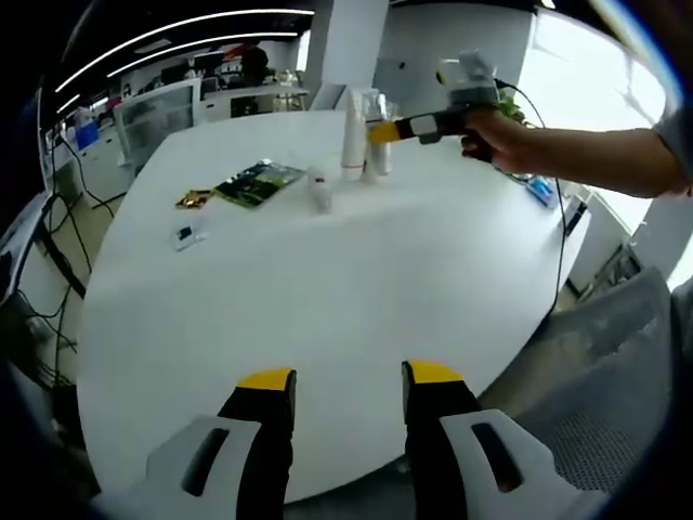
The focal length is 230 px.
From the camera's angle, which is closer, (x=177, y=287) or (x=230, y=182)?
(x=177, y=287)

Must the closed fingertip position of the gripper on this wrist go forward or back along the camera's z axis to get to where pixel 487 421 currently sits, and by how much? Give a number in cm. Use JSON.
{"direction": "back", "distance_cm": 7.2}

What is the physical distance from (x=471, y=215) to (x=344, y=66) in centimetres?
271.4

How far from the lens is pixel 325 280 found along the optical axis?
0.842 feet

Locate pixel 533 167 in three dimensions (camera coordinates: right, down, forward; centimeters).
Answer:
(22.4, -11.3, 19.8)

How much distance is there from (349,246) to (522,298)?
0.909ft

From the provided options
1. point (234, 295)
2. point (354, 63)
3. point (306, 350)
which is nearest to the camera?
point (306, 350)

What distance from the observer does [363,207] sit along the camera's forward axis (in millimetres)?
369

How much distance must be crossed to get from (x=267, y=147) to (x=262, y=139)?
0.285ft

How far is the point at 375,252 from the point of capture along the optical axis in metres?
0.297

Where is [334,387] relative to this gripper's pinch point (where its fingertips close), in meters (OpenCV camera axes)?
(-0.012, 0.059, 0.052)

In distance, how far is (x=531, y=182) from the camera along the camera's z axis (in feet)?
2.175

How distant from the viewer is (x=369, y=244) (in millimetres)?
308

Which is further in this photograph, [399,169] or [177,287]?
[399,169]

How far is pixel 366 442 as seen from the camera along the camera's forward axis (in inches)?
5.68

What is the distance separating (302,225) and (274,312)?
0.461 feet

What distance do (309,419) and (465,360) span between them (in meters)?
0.166

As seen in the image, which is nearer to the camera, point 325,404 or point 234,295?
point 325,404

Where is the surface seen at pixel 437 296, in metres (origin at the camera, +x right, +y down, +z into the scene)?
(0.105, 0.044, 0.262)

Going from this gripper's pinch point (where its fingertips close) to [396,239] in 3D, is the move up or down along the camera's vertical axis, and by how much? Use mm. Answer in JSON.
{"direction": "up", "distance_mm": 79}

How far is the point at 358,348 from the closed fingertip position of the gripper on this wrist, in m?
0.088

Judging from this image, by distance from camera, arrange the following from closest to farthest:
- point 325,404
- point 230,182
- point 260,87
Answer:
point 325,404, point 230,182, point 260,87

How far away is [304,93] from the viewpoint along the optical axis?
190.3 centimetres

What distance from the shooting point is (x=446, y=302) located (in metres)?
0.256

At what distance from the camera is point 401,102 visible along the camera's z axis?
8.431 feet

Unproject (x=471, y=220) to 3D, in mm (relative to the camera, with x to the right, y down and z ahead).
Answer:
(236, -77, 401)

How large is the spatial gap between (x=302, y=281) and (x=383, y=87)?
3.524 m
